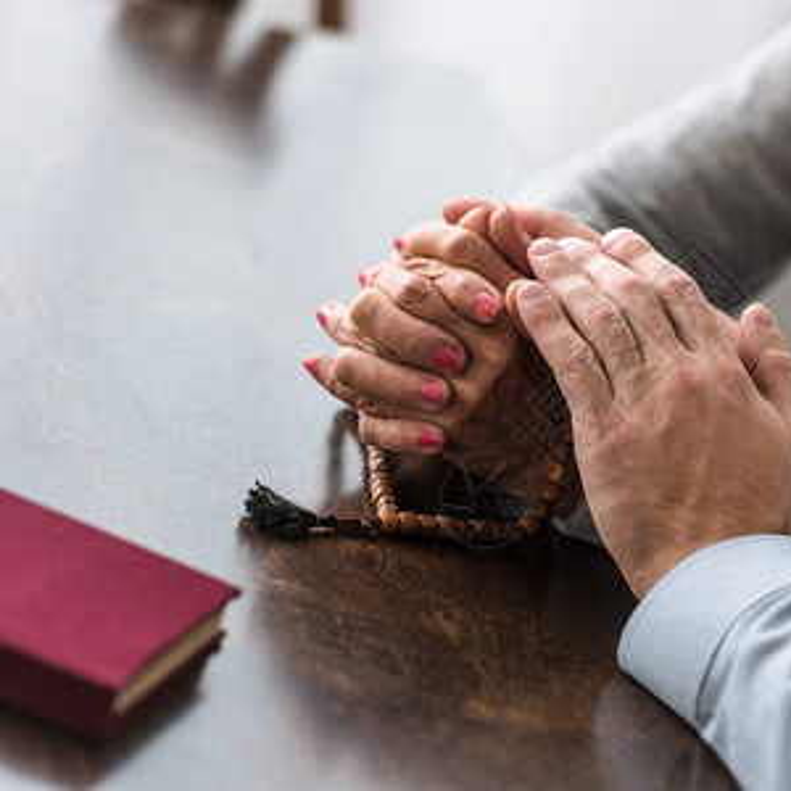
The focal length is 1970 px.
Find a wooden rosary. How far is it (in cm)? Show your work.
Pixel: (410, 523)
Endpoints: (246, 515), (557, 502)
Size in the image = √((557 - 246)² + (515 - 502)²) = 311 px
Physical size ≈ 15.5 cm
Distance from the camera = focal length × physical size / size in the image = 1970 × 15.5 / 311 = 98.2 cm
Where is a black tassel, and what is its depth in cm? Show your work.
Pixel: (280, 515)
Endpoints: (246, 502), (333, 526)
Size in the image = √((333 - 246)² + (526 - 502)²) = 90 px
Physical size ≈ 4.4 cm
Distance from the camera = focal length × physical size / size in the image = 1970 × 4.4 / 90 = 96.3 cm
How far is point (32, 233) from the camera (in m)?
1.18
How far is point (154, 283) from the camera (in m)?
1.15
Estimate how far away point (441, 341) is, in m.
1.06
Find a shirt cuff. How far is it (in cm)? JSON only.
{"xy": [713, 610], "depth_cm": 90.0}
